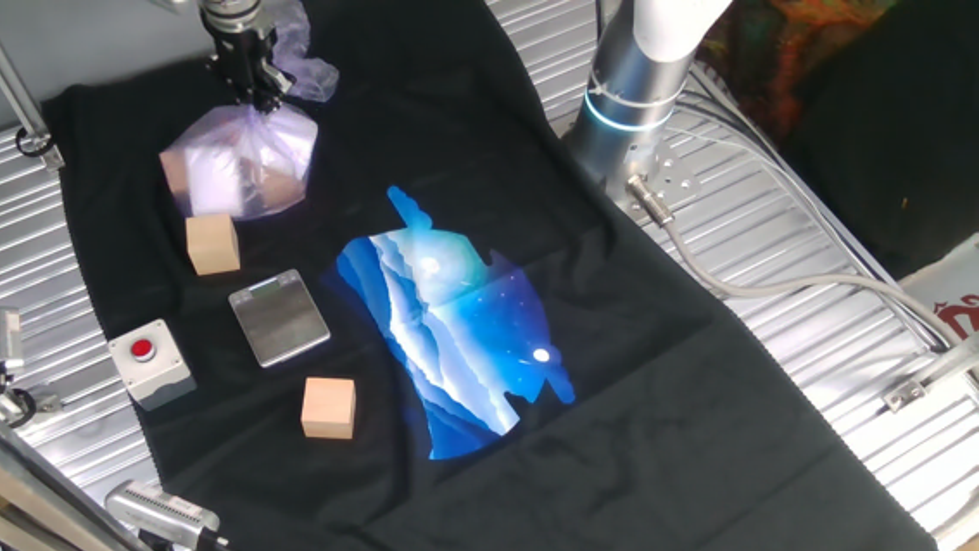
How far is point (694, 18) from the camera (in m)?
0.917
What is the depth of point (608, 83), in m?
1.039
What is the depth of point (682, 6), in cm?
89.6
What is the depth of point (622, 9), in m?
0.958
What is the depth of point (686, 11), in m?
0.904
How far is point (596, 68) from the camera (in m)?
1.052
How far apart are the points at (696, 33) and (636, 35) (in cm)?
7.1
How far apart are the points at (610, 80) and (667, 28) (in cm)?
12.0
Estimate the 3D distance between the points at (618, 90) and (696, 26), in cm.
13.0
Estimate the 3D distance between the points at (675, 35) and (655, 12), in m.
0.052
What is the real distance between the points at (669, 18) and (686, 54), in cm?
8.4
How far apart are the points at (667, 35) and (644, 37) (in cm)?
2.5
